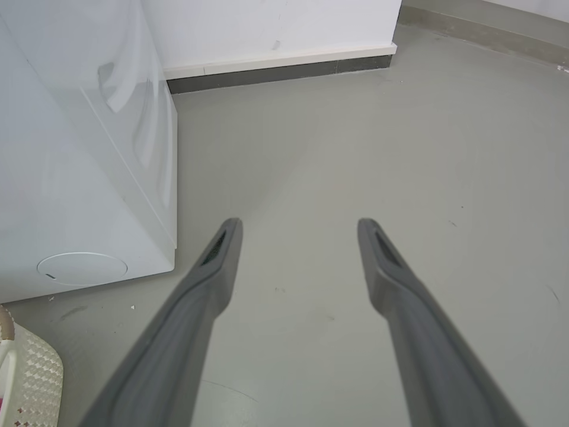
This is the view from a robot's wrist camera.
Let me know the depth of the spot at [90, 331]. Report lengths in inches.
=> The depth is 18.7 in.
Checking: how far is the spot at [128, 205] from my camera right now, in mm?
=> Its depth is about 357 mm.
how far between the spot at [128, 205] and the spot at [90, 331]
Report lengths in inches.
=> Around 10.4 in.
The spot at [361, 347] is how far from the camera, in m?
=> Maybe 0.450 m.
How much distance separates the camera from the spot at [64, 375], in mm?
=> The spot at [64, 375] sits about 436 mm away.
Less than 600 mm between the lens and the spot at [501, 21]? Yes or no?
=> No
